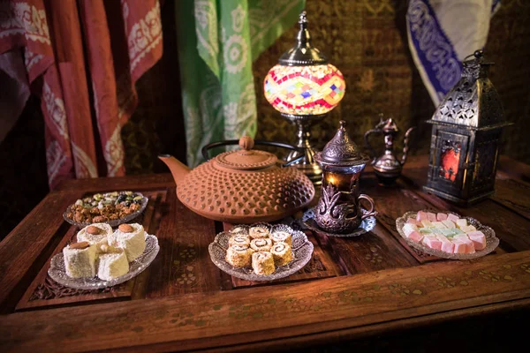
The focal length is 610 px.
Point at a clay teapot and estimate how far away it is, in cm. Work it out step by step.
Position in the image: (241, 185)
Opposite edges: (174, 178), (314, 191)
Size in the image = sqrt((314 - 174)**2 + (191 - 178)**2) = 141 px
Actual size ~ 19.1 cm
Depth = focal length * actual size / size in the image = 610 * 19.1 / 141 = 82.6 cm
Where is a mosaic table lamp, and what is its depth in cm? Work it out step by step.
Position in the image: (304, 93)
Opposite edges: (302, 13), (316, 184)
Size in the image = sqrt((316 - 302)**2 + (184 - 13)**2) = 172 px
Actual size ~ 27.1 cm
Depth = focal length * actual size / size in the image = 610 * 27.1 / 172 = 96.1 cm
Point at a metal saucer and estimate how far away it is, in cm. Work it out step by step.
Position in the image: (357, 232)
Opposite edges: (299, 221), (373, 228)
Size in the image = sqrt((373 - 299)**2 + (228 - 221)**2) = 74 px
Actual size ~ 10.2 cm
Depth = focal length * actual size / size in the image = 610 * 10.2 / 74 = 84.1 cm
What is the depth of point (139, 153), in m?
1.22
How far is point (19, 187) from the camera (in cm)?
114.0
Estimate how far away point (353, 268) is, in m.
0.75
